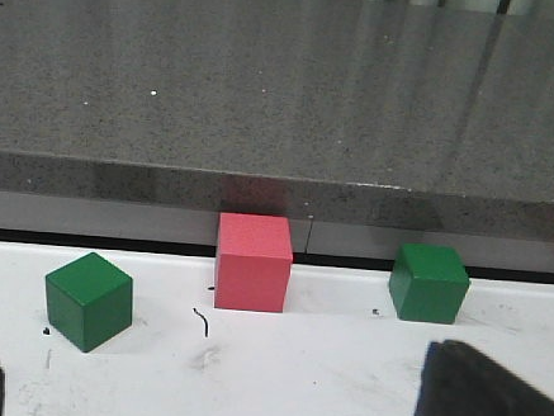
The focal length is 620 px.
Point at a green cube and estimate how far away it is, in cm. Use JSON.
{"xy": [88, 301], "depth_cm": 45.2}
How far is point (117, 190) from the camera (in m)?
0.548
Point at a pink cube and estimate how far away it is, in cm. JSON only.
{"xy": [254, 259], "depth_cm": 49.9}
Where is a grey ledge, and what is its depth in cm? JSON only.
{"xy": [197, 95], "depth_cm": 65.6}
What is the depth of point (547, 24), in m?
1.033
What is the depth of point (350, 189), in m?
0.540
